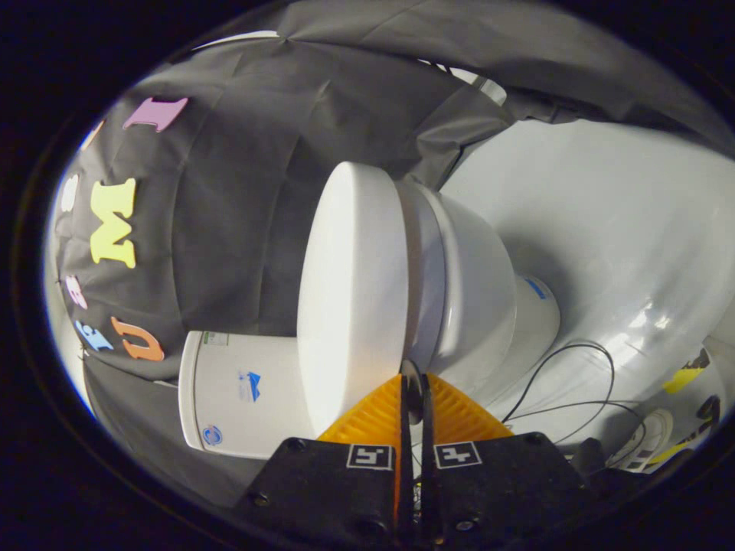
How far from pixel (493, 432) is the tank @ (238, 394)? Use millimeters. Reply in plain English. Roughly 527mm.
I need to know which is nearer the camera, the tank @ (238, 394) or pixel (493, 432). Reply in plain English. It's pixel (493, 432).
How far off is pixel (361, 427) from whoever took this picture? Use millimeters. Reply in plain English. Maybe 86mm.
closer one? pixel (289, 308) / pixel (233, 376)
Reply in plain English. That's pixel (233, 376).
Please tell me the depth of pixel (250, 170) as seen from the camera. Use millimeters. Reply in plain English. Around 752mm.
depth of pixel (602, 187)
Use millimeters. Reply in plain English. Estimated at 262mm.
